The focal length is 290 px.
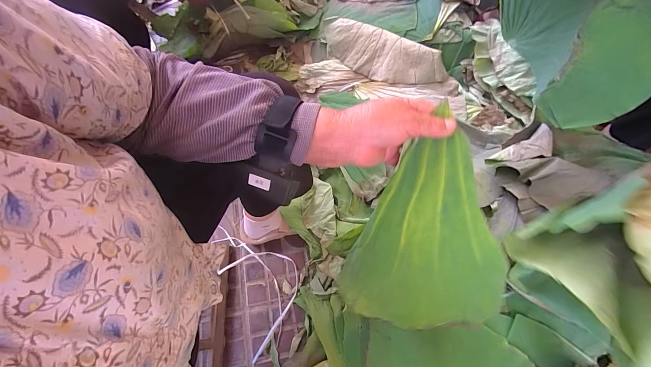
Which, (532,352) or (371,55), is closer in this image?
(532,352)

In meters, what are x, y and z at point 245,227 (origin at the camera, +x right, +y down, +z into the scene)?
(-0.187, 0.104, 0.691)

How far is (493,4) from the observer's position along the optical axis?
83.8 cm

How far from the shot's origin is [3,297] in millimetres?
132

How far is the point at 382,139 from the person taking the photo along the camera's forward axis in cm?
27.7

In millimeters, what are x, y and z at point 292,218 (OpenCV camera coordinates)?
(-73, 76, 643)

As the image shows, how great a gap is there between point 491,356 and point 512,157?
32.7cm

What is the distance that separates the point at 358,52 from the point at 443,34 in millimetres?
224

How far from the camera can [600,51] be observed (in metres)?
0.403

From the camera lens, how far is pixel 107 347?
0.174m

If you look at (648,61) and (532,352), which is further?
(532,352)

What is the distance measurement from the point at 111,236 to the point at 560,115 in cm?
58.5

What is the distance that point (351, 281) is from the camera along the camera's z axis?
395 mm

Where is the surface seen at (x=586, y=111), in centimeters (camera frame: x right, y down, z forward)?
(38.6, -10.5, 43.3)

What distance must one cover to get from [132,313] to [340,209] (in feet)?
1.655

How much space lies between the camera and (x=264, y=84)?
277mm

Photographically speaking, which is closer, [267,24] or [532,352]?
[532,352]

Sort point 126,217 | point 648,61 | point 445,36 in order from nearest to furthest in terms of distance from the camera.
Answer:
point 126,217 → point 648,61 → point 445,36

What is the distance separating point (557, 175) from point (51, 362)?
0.613 meters

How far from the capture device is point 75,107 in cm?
18.6

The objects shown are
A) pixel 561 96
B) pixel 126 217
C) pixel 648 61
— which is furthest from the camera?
pixel 561 96

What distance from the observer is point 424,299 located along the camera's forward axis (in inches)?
14.65

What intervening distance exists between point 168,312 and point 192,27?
0.820 meters
